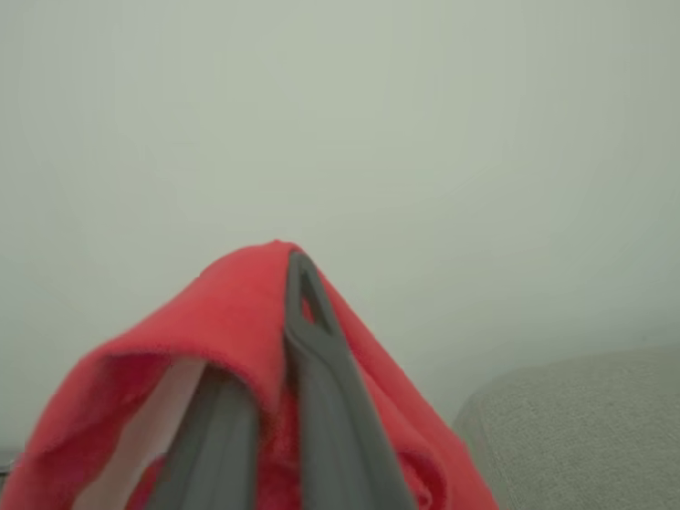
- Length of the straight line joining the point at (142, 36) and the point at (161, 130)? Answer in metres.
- 0.131 m.
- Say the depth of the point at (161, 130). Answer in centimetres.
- 67.8 cm.
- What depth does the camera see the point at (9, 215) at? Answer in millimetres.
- 726 mm.
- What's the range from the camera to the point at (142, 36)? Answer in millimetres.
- 635 mm.
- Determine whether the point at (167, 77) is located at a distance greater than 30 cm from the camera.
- Yep.
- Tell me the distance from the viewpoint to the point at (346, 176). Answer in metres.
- 0.693 m.
